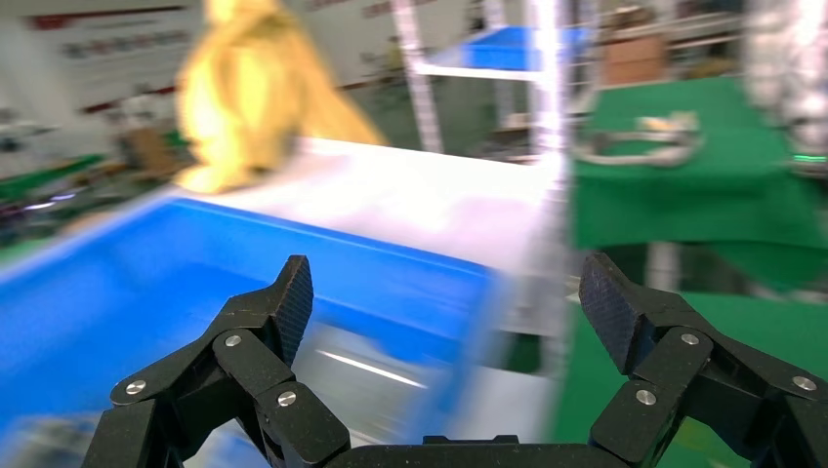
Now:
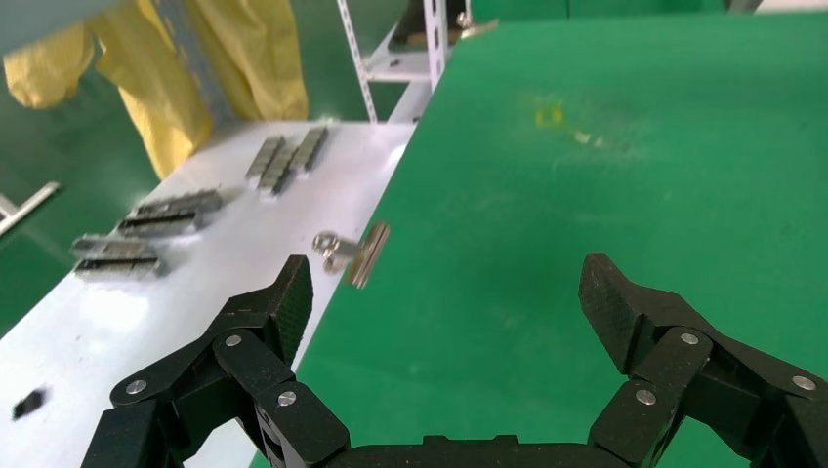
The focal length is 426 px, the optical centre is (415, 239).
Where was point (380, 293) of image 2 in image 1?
out of view
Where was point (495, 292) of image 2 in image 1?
out of view
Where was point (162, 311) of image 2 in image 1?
out of view
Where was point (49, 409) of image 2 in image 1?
out of view
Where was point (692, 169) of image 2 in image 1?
out of view
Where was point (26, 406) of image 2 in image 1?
out of view
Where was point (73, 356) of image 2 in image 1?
out of view
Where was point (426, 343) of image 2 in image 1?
out of view
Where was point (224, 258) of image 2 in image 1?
out of view
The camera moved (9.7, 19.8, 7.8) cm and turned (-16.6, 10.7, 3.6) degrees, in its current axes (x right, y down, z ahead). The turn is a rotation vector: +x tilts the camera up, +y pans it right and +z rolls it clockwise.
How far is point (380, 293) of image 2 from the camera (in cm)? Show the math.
Same point in image 1: out of view, so can't triangulate
Depth: about 35.7 cm
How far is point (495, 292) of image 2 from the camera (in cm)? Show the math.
Same point in image 1: out of view, so can't triangulate
Depth: about 34.3 cm
